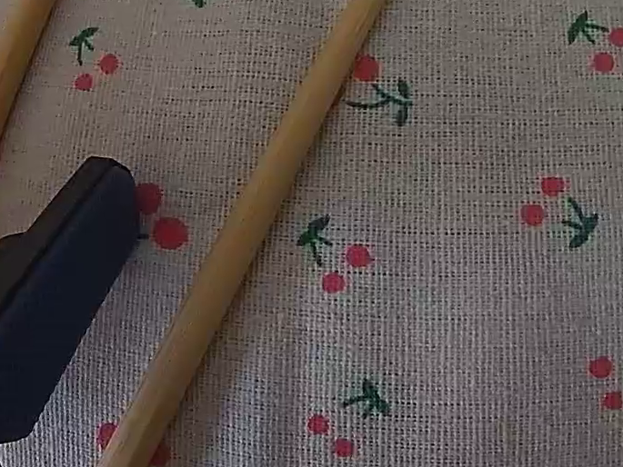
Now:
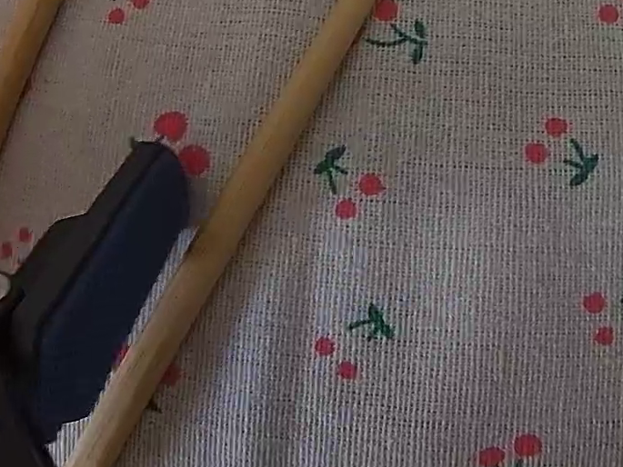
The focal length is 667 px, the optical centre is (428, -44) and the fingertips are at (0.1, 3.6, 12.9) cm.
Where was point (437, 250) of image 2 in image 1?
[432, 322]
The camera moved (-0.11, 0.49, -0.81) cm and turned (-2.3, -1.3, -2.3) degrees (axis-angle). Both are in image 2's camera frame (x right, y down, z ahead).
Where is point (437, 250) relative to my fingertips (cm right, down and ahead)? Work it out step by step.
Same point in image 1: (432, 322)
Lens distortion: too large to triangulate
Depth by eye ~ 10.7 cm
Right of the camera ~ 0.2 cm
Down from the camera ~ 5.1 cm
Offset = (right, down, depth) - fingertips = (0.2, 5.1, 10.7) - (0.1, 3.6, 12.9) = (0.1, 1.5, -2.2) cm
Between the fingers? maybe
